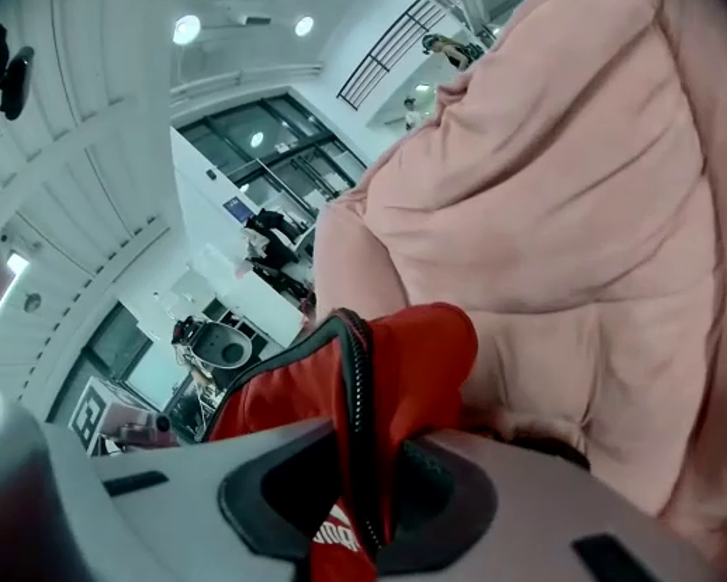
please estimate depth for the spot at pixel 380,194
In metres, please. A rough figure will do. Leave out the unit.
0.26
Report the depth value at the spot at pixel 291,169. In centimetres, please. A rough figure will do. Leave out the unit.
404
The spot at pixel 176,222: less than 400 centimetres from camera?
Yes
